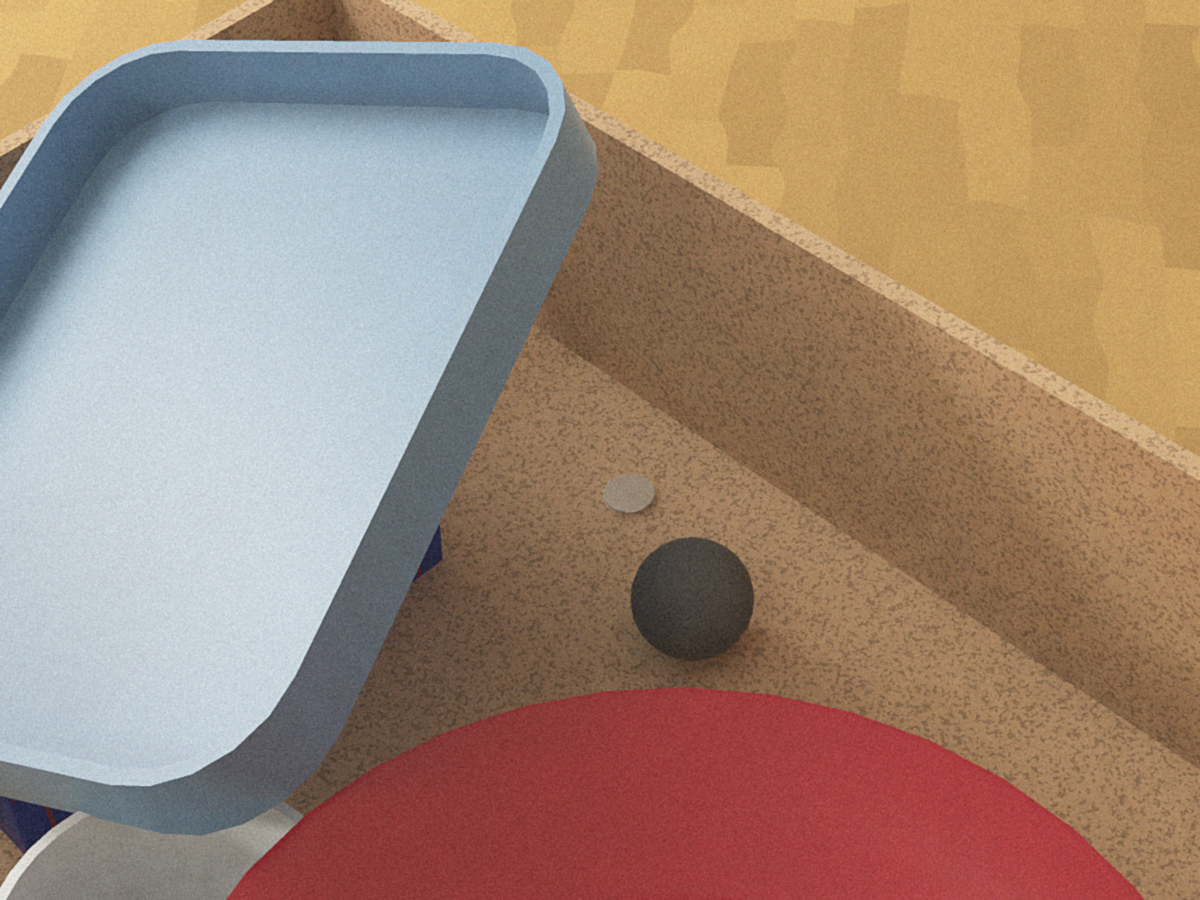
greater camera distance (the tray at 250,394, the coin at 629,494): the coin
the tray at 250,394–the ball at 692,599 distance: 153 mm
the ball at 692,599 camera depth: 709 mm
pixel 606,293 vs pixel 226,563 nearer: pixel 226,563
